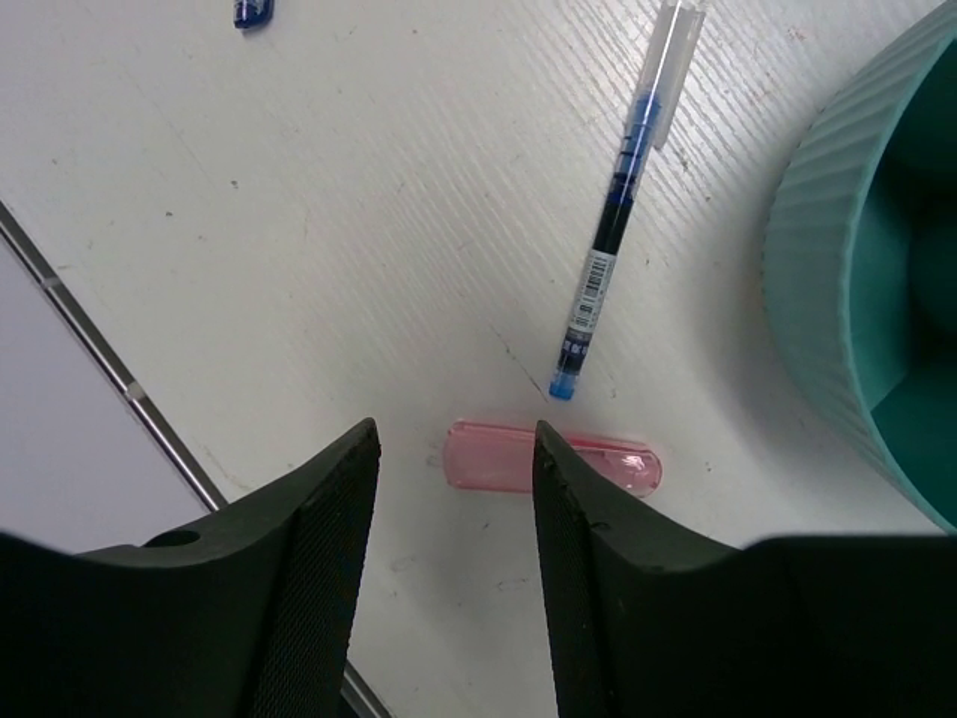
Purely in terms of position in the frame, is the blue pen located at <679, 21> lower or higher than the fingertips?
Higher.
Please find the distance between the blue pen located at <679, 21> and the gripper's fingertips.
Approximately 16.0 centimetres.
